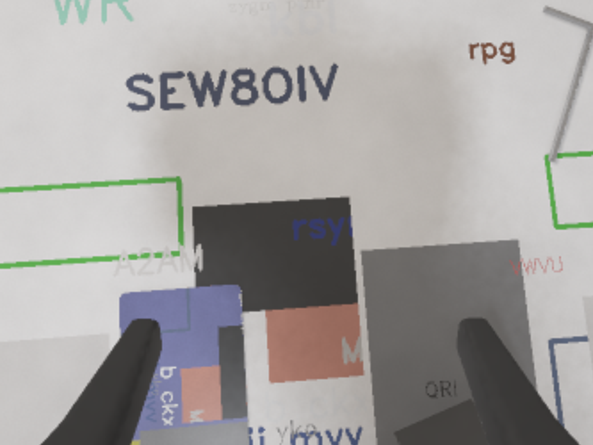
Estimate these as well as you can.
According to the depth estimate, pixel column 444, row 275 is 27.1 cm from the camera.
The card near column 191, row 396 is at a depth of 26.5 cm.
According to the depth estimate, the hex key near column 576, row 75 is 27.5 cm from the camera.
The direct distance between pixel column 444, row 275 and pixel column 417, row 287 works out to 1.4 cm.
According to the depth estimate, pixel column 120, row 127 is 27.1 cm from the camera.
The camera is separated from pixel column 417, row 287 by 27.1 cm.
